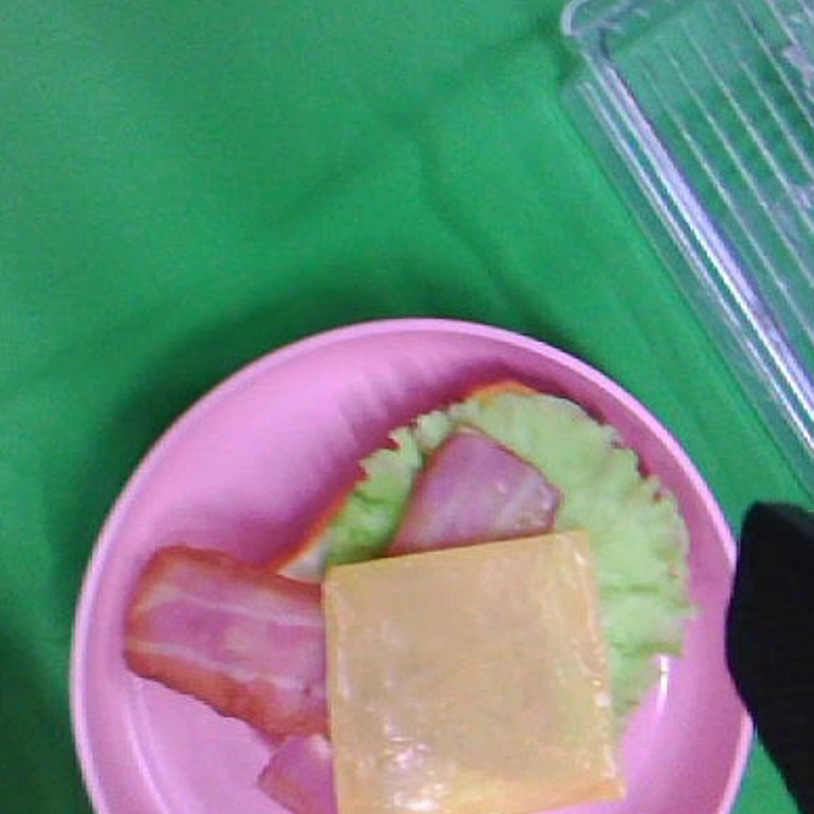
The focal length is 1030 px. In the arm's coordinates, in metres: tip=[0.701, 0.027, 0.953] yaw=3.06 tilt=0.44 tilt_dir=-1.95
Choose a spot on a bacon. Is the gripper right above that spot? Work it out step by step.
Bacon: at (225, 630)
Where the gripper would land: (214, 445)
Error right in the picture ≈ 0.004 m
Error up in the picture ≈ -0.054 m
Picture right, in the arm's axes = (cos(yaw), sin(yaw)) = (cos(3.06), sin(3.06)) = (-0.997, 0.082)
Picture up, in the arm's axes = (-sin(yaw), cos(yaw)) = (-0.082, -0.997)
Move = error right × picture right + error up × picture up = 0.004 × (-0.997, 0.082) + (-0.054) × (-0.082, -0.997) = (0.000, 0.054) m
Goal = tip + move = (0.701, 0.027) + (0.000, 0.054) = (0.701, 0.081) m
Length of the move = √(0.000² + 0.054²) = 0.054 m
Lined up (within 0.02 m)? 0.054 ≥ 0.02, so no
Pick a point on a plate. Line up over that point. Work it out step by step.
Plate: at (248, 466)
Where the gripper would land: (214, 445)
Error right in the picture ≈ 0.012 m
Error up in the picture ≈ -0.007 m
Picture right, in the arm's axes = (cos(yaw), sin(yaw)) = (cos(3.06), sin(3.06)) = (-0.997, 0.082)
Picture up, in the arm's axes = (-sin(yaw), cos(yaw)) = (-0.082, -0.997)
Move = error right × picture right + error up × picture up = 0.012 × (-0.997, 0.082) + (-0.007) × (-0.082, -0.997) = (-0.011, 0.008) m
Goal = tip + move = (0.701, 0.027) + (-0.011, 0.008) = (0.690, 0.035) m
Length of the move = √((-0.011)² + 0.008²) = 0.014 m
Already lined up (within 0.02 m)? 0.014 < 0.02, so yes
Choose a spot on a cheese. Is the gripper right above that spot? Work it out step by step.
Cheese: at (468, 682)
Where the gripper would land: (214, 445)
Error right in the picture ≈ 0.077 m
Error up in the picture ≈ -0.070 m
Picture right, in the arm's axes = (cos(yaw), sin(yaw)) = (cos(3.06), sin(3.06)) = (-0.997, 0.082)
Picture up, in the arm's axes = (-sin(yaw), cos(yaw)) = (-0.082, -0.997)
Move = error right × picture right + error up × picture up = 0.077 × (-0.997, 0.082) + (-0.070) × (-0.082, -0.997) = (-0.071, 0.076) m
Goal = tip + move = (0.701, 0.027) + (-0.071, 0.076) = (0.630, 0.103) m
Length of the move = √((-0.071)² + 0.076²) = 0.104 m
Lined up (within 0.02 m)? 0.104 ≥ 0.02, so no
